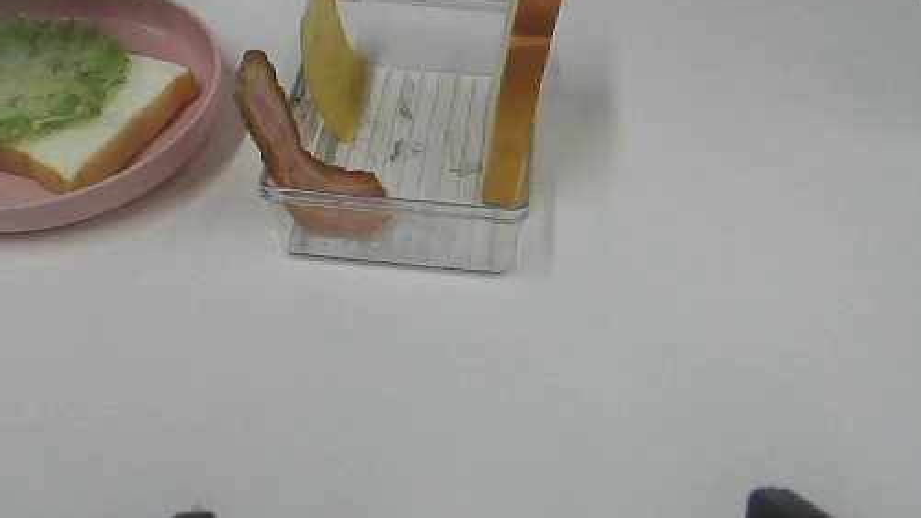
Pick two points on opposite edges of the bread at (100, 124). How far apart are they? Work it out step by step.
True size ≈ 11.4 cm
Edges: (3, 170), (195, 81)
Size in pixels = √((195 − 3)² + (170 − 81)²) = 212 px
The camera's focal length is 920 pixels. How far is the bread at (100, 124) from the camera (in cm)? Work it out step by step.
Depth = focal length × true size / size in pixels = 920 × 11.4 / 212 = 49.5 cm
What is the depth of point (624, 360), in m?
0.437
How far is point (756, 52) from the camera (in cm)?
60.6
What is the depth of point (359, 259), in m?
0.470
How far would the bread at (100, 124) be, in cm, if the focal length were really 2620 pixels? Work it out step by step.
Depth = focal length × true size / size in pixels = 2620 × 11.4 / 212 = 140.9 cm
